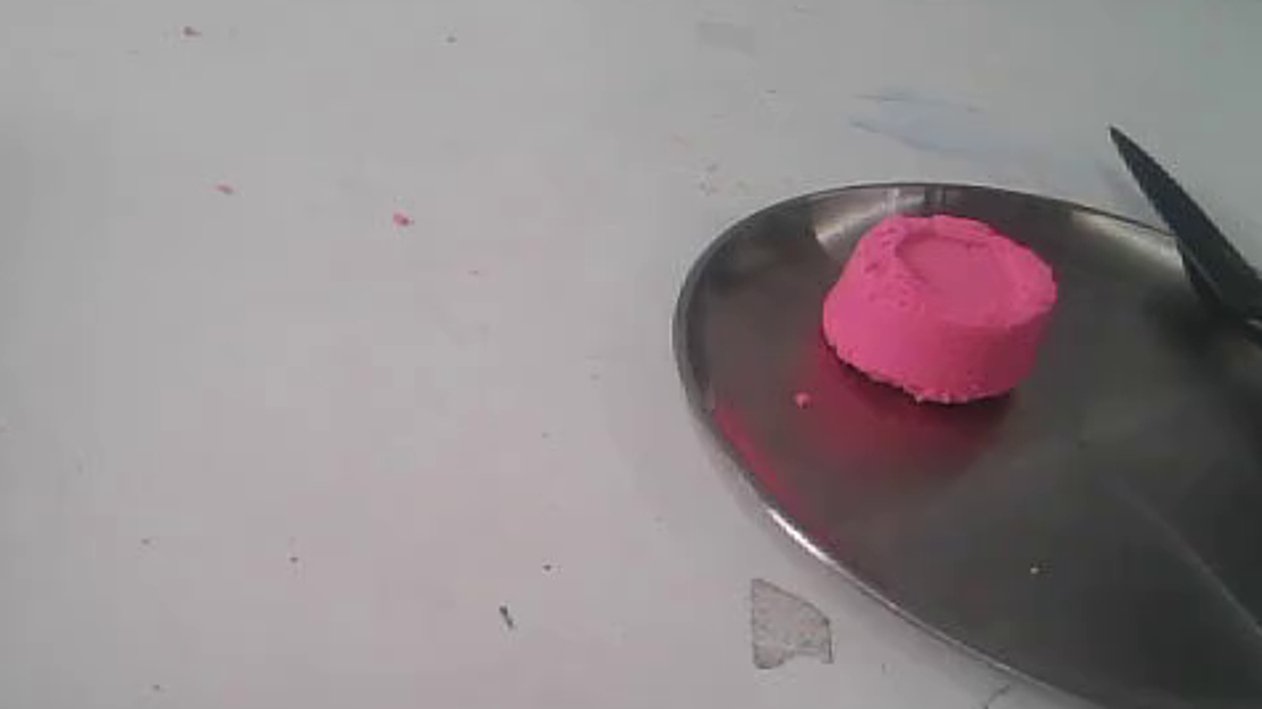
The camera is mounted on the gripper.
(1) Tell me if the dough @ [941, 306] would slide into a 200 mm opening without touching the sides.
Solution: Yes.
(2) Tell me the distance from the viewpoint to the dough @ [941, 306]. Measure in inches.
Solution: 15.7 in.
